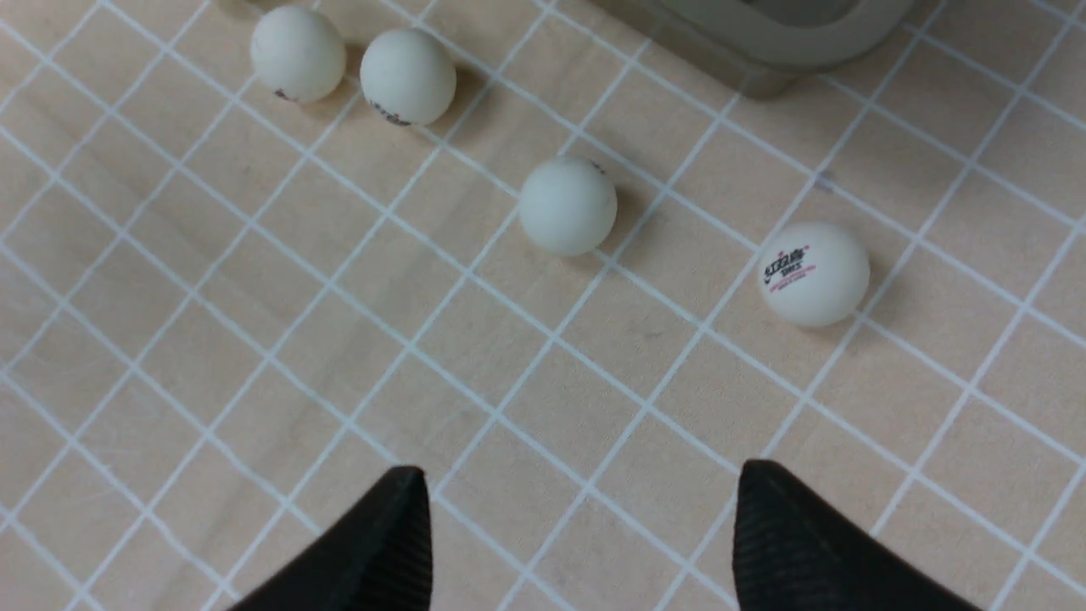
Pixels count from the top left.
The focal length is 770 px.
Prompt: Along the viewing direction, how far away is the ball near 816,268? Answer in cm.
Response: 27.8cm.

Prompt: In the real world, how wide is the ball near 816,268? Answer in cm.
Response: 3.9cm.

